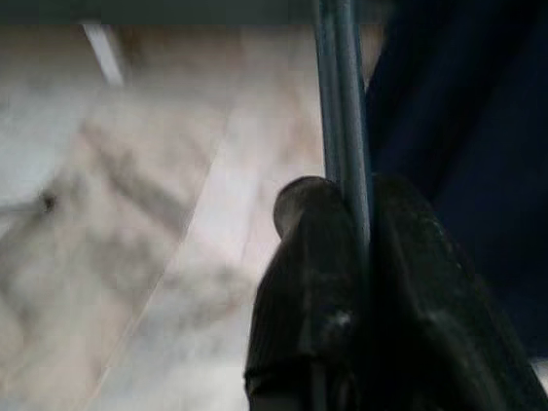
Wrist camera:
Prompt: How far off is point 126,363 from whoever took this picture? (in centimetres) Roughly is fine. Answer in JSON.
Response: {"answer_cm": 67}

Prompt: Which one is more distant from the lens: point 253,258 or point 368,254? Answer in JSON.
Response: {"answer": "point 253,258"}

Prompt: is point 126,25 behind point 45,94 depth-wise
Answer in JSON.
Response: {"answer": false}

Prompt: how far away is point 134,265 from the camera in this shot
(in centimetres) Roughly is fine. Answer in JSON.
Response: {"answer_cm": 75}

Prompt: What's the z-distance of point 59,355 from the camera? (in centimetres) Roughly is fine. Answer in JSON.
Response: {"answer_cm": 67}

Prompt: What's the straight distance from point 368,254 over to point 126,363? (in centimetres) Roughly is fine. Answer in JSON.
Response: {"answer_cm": 70}

